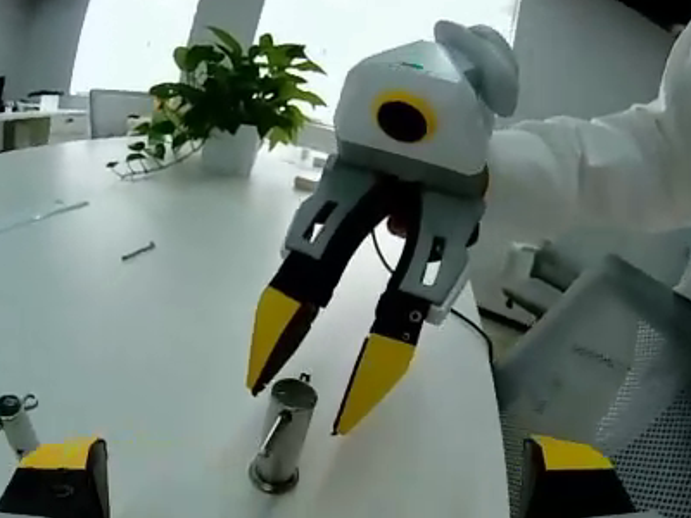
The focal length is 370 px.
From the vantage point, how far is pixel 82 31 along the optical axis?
2.663 meters

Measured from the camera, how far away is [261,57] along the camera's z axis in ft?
2.502

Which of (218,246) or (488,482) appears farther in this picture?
(218,246)

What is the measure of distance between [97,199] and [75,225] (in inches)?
4.97

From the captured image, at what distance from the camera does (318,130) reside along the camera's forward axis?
7.810ft

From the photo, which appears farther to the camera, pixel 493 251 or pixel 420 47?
pixel 493 251

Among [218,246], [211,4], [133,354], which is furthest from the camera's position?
[211,4]

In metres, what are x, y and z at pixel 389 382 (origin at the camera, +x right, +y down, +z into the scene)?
(0.020, 0.052, 0.149)

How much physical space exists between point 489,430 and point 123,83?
12.441ft

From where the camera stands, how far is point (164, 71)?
102.50 inches

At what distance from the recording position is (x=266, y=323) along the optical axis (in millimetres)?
164

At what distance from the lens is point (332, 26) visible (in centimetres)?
218.0

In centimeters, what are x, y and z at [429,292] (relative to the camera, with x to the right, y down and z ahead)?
(3.8, 1.5, 16.2)

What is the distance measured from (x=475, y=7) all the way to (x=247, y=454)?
269.0 centimetres

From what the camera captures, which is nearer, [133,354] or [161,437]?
[161,437]

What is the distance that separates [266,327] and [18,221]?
42.7cm

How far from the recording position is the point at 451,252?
0.554 feet

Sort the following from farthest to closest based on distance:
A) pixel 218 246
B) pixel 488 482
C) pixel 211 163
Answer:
pixel 211 163 → pixel 218 246 → pixel 488 482

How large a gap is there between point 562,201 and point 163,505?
31.7 centimetres

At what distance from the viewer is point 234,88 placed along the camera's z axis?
71.9 centimetres

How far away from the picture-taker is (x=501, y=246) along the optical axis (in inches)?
88.57

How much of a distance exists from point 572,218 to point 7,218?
631 millimetres

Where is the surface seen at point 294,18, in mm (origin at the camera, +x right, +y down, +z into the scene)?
(-318, -1753, 2209)
